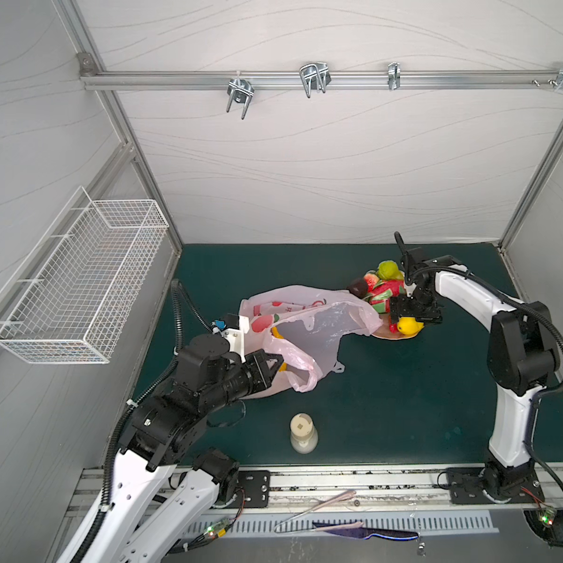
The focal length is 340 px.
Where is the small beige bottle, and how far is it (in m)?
(304, 437), 0.737 m
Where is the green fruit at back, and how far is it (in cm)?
(387, 270), 103.2 cm
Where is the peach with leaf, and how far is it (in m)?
(371, 279), 1.023 m
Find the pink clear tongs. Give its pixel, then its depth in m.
(333, 499), 0.734 m
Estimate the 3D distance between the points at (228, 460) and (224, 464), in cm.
1.4
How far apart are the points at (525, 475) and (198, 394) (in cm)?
62.8
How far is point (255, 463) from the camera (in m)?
0.81
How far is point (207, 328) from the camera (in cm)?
60.0
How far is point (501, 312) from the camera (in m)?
0.56
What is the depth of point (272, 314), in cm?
76.3
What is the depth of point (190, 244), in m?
1.27
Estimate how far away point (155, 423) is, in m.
0.45
